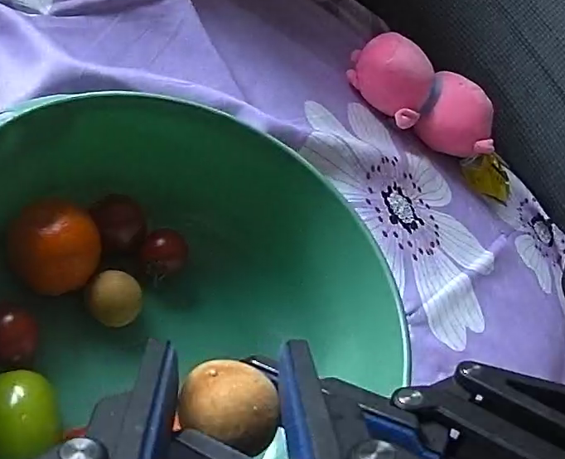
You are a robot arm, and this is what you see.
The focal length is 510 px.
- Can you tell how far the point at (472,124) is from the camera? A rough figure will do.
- Around 52 cm.
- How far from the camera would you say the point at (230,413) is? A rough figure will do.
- Around 11 cm.
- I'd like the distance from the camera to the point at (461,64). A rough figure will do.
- Around 63 cm.
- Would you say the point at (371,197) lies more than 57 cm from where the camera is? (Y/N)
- N.
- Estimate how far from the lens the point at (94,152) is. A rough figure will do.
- Around 23 cm.
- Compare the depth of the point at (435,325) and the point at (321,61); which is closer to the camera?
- The point at (435,325).
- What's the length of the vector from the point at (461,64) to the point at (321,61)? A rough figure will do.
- Around 23 cm.
